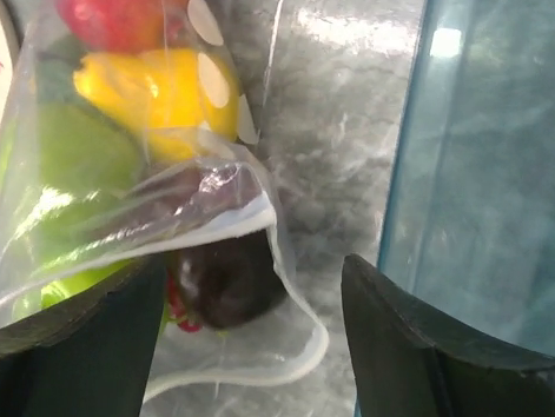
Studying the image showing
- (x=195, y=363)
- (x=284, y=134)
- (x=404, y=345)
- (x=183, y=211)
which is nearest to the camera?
(x=404, y=345)

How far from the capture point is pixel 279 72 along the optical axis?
0.27m

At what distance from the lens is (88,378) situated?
87mm

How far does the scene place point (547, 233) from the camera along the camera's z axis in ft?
0.67

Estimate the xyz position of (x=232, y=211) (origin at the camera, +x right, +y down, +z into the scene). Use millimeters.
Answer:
(-19, 1, 197)

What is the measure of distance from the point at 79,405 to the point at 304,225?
0.20 meters

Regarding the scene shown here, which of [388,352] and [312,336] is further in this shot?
[312,336]

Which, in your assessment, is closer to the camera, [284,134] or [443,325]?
[443,325]

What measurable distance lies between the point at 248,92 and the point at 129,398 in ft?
0.68

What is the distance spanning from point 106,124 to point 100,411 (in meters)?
0.16

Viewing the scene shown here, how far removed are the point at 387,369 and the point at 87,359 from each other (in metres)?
0.06

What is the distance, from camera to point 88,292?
0.11 meters

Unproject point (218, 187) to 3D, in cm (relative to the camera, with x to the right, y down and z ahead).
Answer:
(-2.6, -0.9, 20.4)

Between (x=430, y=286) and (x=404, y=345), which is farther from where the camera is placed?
(x=430, y=286)

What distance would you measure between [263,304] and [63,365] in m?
0.17

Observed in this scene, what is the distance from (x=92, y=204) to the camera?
20.9 cm

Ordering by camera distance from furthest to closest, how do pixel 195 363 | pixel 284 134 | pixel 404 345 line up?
pixel 195 363
pixel 284 134
pixel 404 345

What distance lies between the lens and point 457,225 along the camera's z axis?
22.6 cm

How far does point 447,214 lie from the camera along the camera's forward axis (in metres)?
0.23

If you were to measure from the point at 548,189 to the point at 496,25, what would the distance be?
0.07 metres

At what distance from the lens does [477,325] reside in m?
0.23

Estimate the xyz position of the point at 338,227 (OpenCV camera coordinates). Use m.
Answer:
(0.034, 0.011, 0.263)

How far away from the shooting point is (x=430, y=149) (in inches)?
8.90
